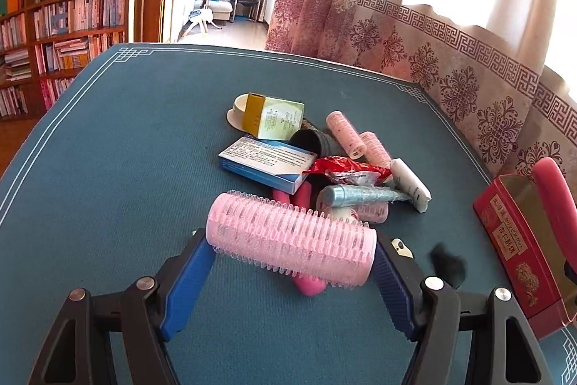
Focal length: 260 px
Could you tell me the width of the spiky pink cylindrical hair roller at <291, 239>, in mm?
27mm wide.
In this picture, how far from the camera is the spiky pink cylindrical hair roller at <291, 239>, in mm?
It's 94mm away.
